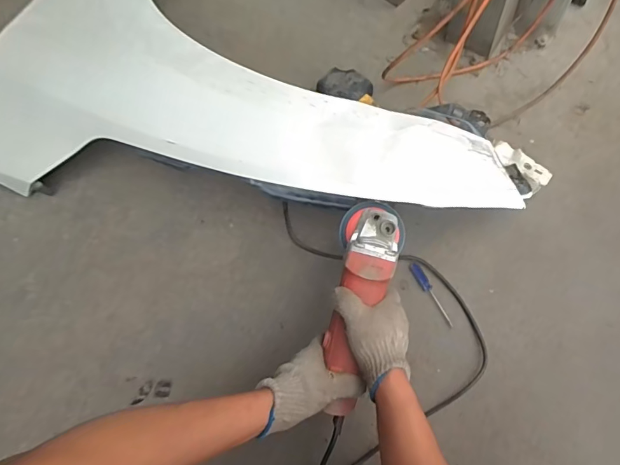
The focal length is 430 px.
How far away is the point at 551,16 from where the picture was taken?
795 mm

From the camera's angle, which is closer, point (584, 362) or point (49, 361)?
point (584, 362)

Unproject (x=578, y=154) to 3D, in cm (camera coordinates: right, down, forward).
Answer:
(50.1, -14.5, 74.4)

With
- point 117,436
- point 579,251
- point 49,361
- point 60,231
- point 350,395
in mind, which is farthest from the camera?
point 60,231

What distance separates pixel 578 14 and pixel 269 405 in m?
0.99

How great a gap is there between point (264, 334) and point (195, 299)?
13.5 centimetres

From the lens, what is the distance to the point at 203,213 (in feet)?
2.61

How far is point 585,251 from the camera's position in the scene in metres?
0.67

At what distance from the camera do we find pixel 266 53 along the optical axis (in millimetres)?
905

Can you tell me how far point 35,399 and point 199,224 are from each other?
0.37 metres

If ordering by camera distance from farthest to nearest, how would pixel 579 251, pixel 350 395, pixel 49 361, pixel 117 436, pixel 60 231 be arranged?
pixel 60 231 > pixel 49 361 > pixel 579 251 > pixel 350 395 > pixel 117 436

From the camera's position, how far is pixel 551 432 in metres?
0.57

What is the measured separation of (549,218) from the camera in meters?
0.70

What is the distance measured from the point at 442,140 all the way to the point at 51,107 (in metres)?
0.60

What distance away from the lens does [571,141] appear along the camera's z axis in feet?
2.49

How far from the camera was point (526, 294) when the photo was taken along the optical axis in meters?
0.66

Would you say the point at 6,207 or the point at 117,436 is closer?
the point at 117,436

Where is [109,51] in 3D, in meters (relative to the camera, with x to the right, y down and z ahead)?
(-0.306, -0.280, 0.767)

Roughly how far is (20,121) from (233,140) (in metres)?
0.36

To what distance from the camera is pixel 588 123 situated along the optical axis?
2.520 ft

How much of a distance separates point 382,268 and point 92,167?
0.61 meters

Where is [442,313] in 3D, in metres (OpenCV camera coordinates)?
(0.220, 0.134, 0.667)

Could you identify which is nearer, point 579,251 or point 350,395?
point 350,395
